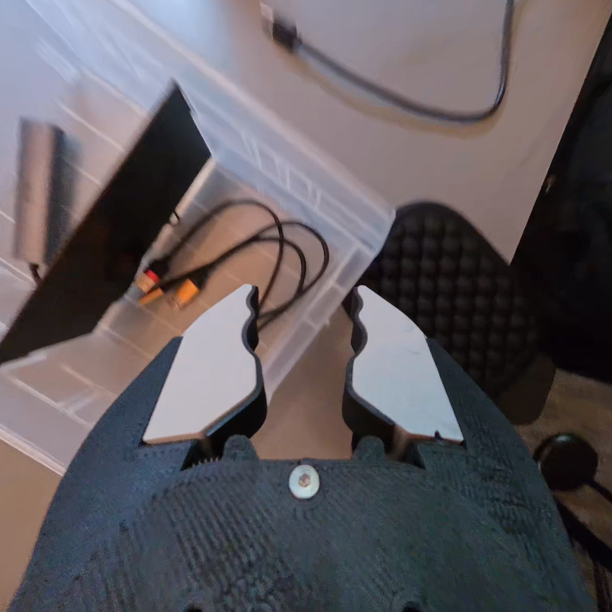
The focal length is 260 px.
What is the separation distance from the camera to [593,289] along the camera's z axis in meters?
0.243

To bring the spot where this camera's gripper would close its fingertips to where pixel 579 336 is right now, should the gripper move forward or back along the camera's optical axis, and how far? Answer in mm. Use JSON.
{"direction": "forward", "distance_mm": 145}

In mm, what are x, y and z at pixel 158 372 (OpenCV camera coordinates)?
(-45, 20, 78)

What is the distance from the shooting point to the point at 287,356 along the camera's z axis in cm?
19.7

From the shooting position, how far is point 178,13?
0.677ft

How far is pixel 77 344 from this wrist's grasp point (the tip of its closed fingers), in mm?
206

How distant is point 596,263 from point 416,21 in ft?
0.845

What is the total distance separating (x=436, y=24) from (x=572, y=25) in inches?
4.40

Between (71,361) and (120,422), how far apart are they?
18.0 cm

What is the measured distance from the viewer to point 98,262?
173 millimetres

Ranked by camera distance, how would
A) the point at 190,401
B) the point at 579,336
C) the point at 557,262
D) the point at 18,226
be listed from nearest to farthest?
the point at 190,401 < the point at 18,226 < the point at 557,262 < the point at 579,336

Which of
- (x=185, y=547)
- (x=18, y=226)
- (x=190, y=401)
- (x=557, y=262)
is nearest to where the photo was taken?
(x=185, y=547)

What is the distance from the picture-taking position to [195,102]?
0.149m

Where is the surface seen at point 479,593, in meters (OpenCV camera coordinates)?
(0.026, 0.042, 0.038)

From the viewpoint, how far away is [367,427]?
7.0 cm

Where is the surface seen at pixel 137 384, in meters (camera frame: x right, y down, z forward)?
(-0.048, 0.023, 0.073)

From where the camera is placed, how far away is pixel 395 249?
0.686 feet

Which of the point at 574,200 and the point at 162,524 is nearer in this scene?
the point at 162,524

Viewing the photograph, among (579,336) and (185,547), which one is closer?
(185,547)

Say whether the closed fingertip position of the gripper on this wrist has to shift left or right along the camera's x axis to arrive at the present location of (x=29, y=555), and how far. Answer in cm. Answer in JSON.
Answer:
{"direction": "left", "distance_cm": 27.3}

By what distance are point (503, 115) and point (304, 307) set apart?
0.234m

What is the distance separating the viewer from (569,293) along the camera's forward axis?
0.266m

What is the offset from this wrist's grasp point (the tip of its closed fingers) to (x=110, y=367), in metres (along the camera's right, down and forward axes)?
(-0.171, 0.063, 0.082)

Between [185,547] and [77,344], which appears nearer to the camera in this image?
[185,547]

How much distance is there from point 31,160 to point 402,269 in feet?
1.006

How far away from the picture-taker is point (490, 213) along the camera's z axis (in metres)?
0.225

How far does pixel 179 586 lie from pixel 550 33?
385 millimetres
